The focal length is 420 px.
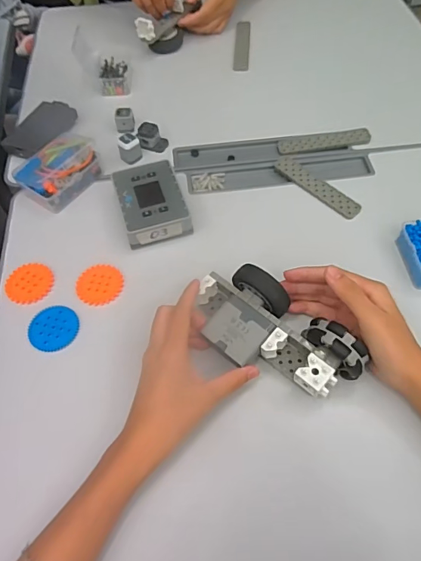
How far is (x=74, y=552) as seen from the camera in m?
0.297

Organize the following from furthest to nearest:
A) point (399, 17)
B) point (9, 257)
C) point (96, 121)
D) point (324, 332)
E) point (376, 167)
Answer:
point (399, 17) > point (96, 121) > point (376, 167) > point (9, 257) > point (324, 332)

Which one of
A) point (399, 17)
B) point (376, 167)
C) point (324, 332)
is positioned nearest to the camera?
point (324, 332)

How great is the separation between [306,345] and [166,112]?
42.4cm

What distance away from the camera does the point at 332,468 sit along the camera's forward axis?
1.257ft

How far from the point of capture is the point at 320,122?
2.020ft

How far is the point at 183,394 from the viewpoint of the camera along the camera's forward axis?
0.352 metres

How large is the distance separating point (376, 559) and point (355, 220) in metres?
0.343

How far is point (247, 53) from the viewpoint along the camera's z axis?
0.704m

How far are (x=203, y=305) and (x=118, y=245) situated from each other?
0.132 meters

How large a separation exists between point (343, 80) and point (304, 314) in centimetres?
44.6

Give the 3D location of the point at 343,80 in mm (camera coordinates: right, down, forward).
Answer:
(213, -321, 675)

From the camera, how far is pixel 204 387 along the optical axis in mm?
361

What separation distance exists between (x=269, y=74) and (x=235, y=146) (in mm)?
180

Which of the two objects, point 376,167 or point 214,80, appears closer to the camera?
point 376,167

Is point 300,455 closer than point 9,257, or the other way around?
point 300,455

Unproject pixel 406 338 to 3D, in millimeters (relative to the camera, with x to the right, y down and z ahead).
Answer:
(170, 50, 363)

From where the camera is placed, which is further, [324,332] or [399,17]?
[399,17]

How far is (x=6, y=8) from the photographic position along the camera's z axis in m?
1.089

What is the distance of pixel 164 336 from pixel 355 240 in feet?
0.839

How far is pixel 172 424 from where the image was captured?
34.2cm

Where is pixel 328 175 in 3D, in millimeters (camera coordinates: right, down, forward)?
(151, -134, 537)

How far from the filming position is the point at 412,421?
375mm
